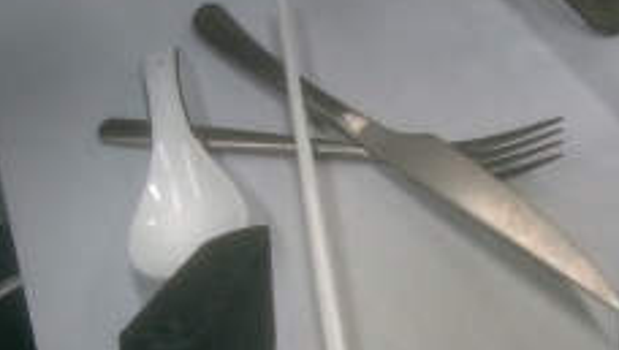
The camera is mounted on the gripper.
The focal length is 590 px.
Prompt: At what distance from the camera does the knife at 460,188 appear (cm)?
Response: 21.5 cm

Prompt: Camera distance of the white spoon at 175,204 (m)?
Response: 0.228 m

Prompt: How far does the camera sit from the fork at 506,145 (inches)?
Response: 8.9 in

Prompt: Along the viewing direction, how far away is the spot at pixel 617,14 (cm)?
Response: 24.8 cm

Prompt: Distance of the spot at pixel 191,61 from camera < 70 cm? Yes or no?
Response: yes

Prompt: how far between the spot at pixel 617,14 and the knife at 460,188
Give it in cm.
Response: 11.4 cm

